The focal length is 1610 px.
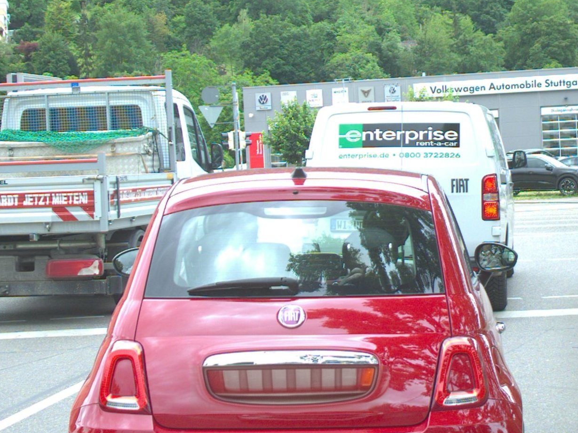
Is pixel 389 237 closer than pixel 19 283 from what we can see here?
Yes

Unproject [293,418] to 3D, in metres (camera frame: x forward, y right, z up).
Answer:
(5.22, 0.01, -0.65)

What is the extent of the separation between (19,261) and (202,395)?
983cm

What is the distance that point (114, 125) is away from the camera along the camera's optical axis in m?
16.8

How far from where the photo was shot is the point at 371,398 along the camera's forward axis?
5.29 meters

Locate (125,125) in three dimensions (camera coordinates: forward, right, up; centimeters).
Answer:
(1692, -171, 95)

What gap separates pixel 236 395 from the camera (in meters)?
5.22

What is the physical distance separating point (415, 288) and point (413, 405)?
0.79m

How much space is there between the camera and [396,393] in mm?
5204

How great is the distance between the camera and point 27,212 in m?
14.3

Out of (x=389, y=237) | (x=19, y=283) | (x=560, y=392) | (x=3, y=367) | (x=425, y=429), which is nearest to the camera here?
(x=425, y=429)

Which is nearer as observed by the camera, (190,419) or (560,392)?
(190,419)

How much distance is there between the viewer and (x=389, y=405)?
5.22 metres

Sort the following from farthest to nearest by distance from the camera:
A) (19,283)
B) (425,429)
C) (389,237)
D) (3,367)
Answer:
(19,283)
(3,367)
(389,237)
(425,429)

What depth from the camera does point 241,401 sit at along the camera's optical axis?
17.6 feet

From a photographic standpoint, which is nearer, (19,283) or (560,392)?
(560,392)

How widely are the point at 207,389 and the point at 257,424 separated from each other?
21 cm

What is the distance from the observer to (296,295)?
238 inches

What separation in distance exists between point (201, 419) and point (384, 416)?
591 mm

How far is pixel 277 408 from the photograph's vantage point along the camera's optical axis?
209 inches

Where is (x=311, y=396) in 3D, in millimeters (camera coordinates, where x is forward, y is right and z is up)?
(5300, 74, -589)

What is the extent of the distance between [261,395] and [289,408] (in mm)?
123

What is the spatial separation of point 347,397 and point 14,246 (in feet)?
35.9
